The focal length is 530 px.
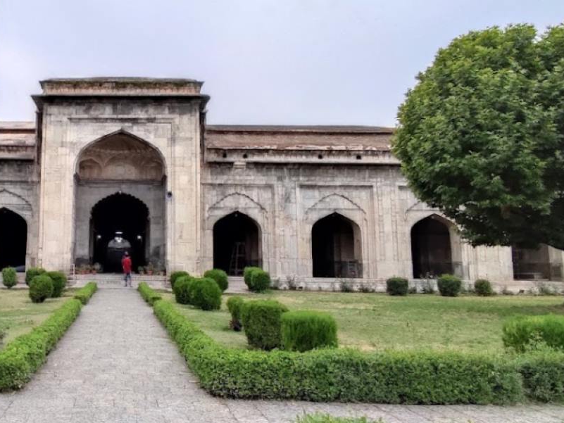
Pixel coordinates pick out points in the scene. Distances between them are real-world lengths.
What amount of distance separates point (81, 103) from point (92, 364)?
1797 centimetres

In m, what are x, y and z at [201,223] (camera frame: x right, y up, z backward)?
(-3.57, -0.53, -23.47)

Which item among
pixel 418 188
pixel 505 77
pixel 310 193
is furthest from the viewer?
pixel 310 193

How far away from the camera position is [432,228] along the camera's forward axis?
94.8 feet

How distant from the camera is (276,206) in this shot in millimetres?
24139

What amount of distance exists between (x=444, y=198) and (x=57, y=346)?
365 inches

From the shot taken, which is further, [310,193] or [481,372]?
[310,193]

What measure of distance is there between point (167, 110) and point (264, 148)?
476cm

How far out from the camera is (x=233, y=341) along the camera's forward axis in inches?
341

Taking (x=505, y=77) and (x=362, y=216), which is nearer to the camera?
(x=505, y=77)

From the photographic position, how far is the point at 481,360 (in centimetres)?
571

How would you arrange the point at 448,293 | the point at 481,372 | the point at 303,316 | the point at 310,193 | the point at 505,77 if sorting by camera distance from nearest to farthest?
the point at 481,372
the point at 303,316
the point at 505,77
the point at 448,293
the point at 310,193

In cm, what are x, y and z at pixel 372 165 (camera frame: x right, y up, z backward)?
(426, 216, -2505)

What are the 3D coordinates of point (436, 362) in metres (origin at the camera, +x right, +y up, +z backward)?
(1.64, -1.60, -5.62)

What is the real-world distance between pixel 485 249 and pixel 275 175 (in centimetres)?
1036

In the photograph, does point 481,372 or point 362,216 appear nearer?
point 481,372

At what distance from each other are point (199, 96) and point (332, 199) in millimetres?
7672

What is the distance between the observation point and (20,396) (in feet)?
18.0

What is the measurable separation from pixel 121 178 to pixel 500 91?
1784cm

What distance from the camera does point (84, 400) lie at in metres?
5.34

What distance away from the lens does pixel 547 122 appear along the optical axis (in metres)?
11.5

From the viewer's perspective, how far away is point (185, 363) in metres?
7.20

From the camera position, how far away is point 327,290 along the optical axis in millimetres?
21700
